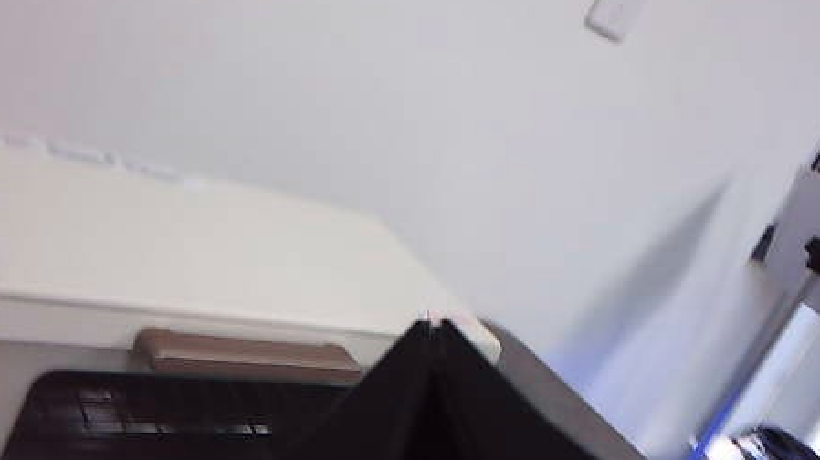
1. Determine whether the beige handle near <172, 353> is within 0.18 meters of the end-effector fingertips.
No
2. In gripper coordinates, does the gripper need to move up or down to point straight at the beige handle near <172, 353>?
Down
